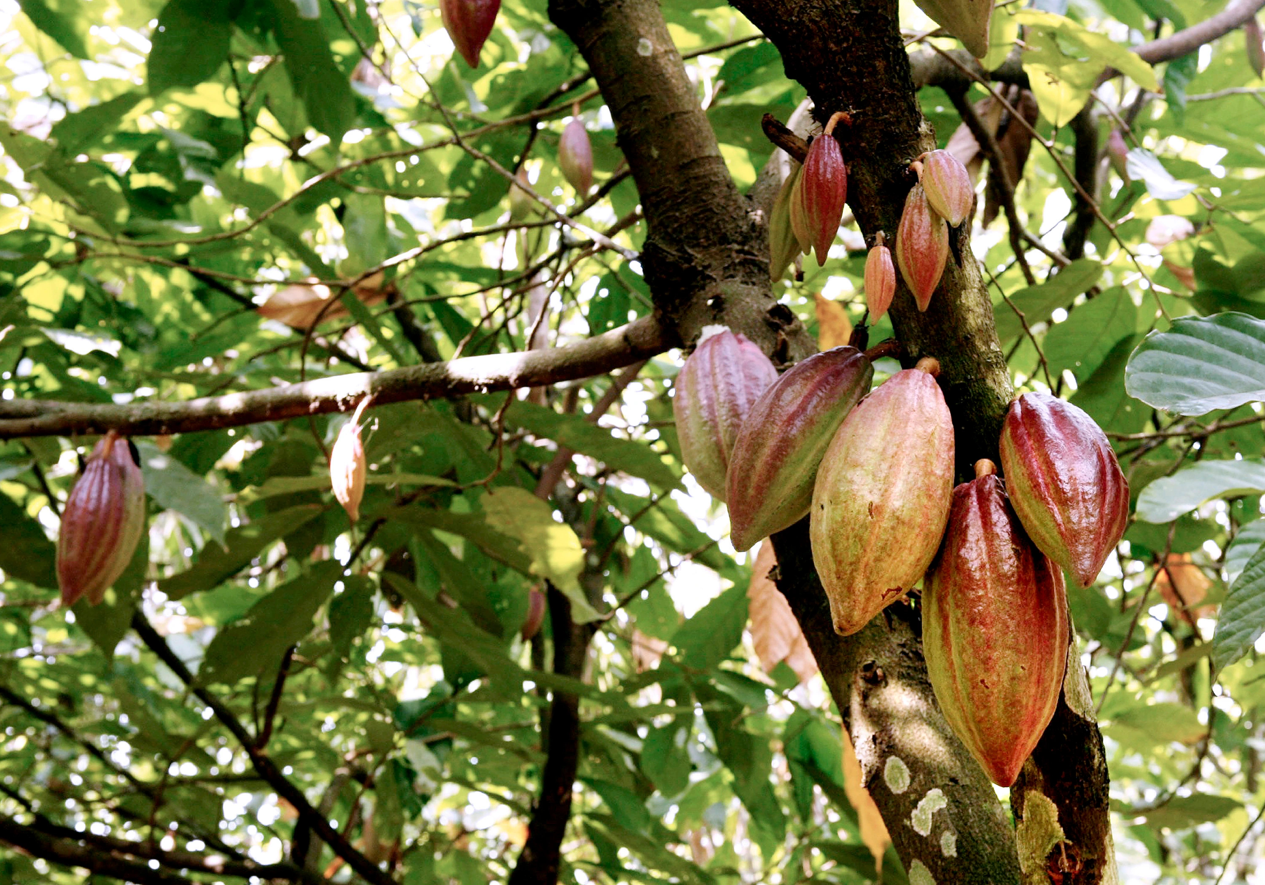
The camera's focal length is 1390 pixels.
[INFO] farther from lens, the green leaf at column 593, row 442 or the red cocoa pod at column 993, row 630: the green leaf
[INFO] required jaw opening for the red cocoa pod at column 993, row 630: 0.07 m
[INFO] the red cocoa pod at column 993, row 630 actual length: 0.16 m
